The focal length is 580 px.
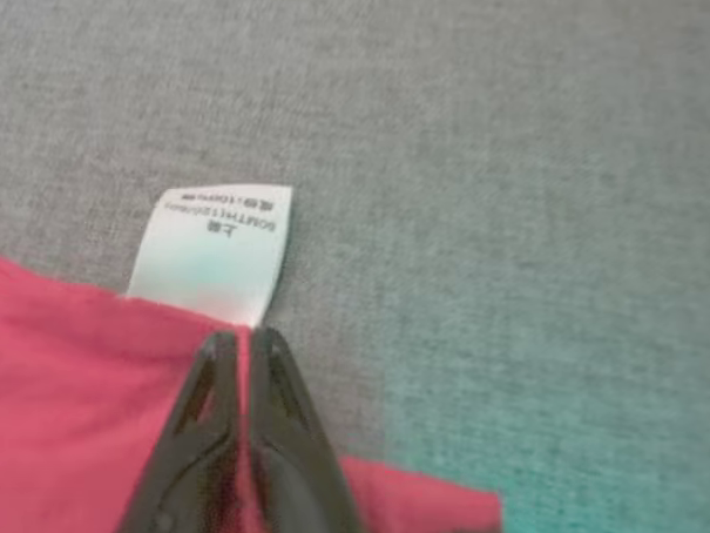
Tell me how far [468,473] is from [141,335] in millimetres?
60

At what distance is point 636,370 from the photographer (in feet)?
0.356

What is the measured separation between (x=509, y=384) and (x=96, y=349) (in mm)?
73

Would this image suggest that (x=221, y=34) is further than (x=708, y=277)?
Yes

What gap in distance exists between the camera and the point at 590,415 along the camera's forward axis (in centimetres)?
10.4

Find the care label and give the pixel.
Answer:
(214, 251)

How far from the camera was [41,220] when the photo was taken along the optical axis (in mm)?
113

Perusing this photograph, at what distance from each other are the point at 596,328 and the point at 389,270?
0.122 feet

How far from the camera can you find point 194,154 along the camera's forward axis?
0.123 metres

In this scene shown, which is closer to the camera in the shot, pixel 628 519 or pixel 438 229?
pixel 628 519

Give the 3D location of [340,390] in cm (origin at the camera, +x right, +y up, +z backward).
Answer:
(-0.3, -2.2, -10.2)

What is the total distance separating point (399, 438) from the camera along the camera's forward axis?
9.9cm

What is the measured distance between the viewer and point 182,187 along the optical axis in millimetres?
119

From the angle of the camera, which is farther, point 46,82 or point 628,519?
point 46,82

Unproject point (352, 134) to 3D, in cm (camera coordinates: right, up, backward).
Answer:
(-0.1, 2.8, -12.8)

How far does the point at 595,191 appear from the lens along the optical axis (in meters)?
0.125

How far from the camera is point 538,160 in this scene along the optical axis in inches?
5.04

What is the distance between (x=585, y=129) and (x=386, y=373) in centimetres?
6.9
